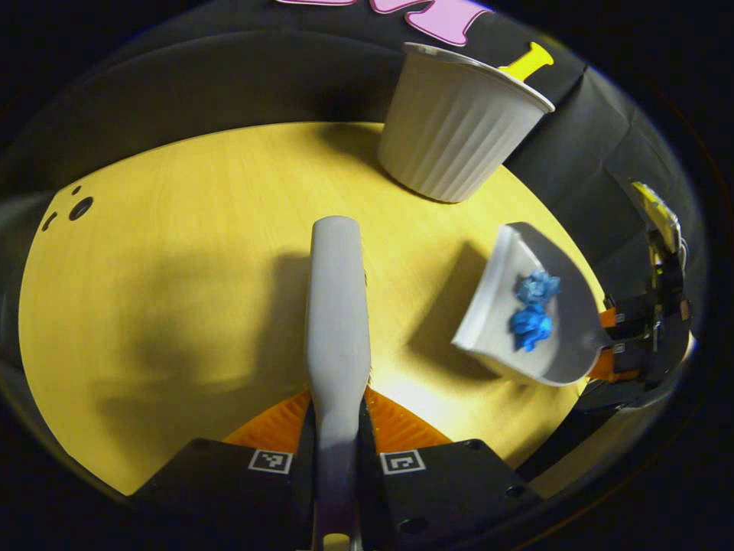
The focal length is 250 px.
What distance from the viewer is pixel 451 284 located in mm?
284

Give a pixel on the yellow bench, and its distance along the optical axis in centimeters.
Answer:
[171,306], 17.8 centimeters

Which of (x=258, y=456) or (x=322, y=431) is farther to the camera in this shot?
(x=322, y=431)

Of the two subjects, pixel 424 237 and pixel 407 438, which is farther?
pixel 424 237

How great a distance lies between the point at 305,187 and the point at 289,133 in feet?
0.546

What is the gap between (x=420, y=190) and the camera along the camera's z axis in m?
0.338

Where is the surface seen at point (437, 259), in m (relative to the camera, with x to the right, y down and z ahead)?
(0.088, -0.022, 0.294)

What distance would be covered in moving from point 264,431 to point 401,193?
346mm

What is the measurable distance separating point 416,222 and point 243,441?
313mm

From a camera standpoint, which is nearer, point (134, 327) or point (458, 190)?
point (134, 327)

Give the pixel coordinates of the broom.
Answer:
(337,306)

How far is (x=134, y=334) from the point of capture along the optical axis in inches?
5.93

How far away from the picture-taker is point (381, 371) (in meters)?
0.211

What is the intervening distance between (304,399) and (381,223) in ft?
0.782

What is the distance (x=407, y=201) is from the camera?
329 millimetres

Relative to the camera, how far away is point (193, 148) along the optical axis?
26.6cm

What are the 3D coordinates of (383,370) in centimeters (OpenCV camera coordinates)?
(1.7, 9.9, 21.2)

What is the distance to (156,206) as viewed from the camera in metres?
0.214

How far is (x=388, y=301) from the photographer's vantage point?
0.811 ft
